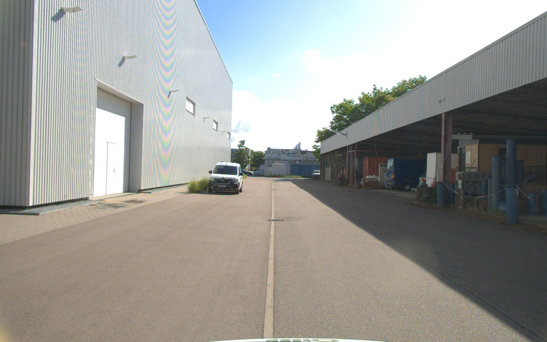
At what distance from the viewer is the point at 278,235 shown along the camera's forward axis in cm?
1129

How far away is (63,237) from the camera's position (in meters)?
9.19

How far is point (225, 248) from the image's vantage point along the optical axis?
896 centimetres

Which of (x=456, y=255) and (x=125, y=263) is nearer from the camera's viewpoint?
(x=125, y=263)

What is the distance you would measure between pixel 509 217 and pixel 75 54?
14.6 metres

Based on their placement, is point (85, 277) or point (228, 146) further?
point (228, 146)

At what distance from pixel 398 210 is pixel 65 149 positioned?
11.9m

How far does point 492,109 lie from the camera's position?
91.7 feet

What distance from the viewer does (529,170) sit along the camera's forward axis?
19.0 meters

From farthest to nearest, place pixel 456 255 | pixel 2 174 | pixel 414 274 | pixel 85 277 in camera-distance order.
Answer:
pixel 2 174
pixel 456 255
pixel 414 274
pixel 85 277

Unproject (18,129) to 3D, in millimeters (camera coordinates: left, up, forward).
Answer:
(7261, 1039, 12881)

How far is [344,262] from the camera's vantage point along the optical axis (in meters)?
7.75

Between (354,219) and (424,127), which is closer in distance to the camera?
(354,219)

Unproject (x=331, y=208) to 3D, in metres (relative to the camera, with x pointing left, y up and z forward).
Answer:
(-2.12, -1.52, 18.12)

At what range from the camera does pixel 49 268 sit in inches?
257

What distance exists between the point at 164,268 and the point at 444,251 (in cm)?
514

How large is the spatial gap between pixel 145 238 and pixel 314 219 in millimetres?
6534

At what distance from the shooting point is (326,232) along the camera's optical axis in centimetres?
1150

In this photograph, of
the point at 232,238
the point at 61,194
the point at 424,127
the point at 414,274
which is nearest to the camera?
the point at 414,274

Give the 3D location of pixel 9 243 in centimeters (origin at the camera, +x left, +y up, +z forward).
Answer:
(485, -129, 831)

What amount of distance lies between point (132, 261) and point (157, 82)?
20.7m

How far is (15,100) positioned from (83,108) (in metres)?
3.43

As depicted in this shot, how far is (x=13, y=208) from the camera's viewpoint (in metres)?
13.1
